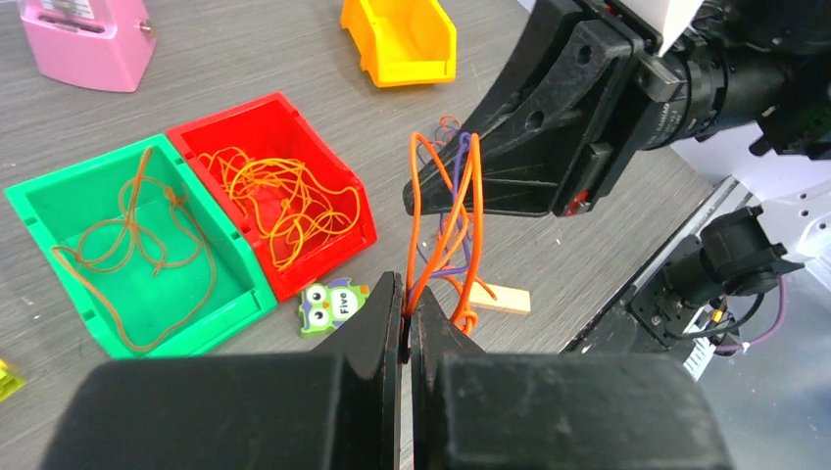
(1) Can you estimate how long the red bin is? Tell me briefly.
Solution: It's about 184 millimetres long.
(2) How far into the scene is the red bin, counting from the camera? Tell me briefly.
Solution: Its depth is about 448 millimetres.
